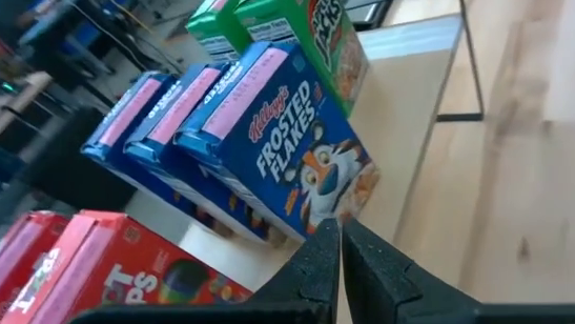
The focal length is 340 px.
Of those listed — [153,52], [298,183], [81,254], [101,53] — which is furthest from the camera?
[101,53]

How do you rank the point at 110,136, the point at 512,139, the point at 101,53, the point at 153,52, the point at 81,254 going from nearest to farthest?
the point at 81,254
the point at 110,136
the point at 512,139
the point at 153,52
the point at 101,53

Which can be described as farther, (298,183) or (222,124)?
(298,183)

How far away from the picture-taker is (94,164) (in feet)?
7.427

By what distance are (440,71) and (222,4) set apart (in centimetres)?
18.2

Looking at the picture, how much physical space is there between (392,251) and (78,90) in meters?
3.698

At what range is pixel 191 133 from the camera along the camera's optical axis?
0.537ft

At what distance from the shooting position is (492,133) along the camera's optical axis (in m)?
0.377

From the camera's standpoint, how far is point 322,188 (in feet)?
0.659

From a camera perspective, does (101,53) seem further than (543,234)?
Yes

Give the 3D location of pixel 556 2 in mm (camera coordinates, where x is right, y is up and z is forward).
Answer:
(360, 214, 437)

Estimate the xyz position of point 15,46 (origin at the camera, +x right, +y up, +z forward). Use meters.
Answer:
(-2.016, 0.852, 2.667)

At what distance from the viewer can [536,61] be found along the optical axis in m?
0.401

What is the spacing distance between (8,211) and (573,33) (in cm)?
301.2

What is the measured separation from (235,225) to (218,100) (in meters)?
0.103

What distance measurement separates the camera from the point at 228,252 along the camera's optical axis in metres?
0.282

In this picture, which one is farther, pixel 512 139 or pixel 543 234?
pixel 512 139

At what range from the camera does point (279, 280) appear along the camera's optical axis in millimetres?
66

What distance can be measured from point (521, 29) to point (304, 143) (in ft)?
1.421

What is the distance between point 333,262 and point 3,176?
2.942m

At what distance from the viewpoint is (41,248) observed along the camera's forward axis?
199 millimetres

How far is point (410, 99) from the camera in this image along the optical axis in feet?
0.900

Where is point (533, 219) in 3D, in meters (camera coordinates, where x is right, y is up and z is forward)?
(0.232, -0.054, 0.303)
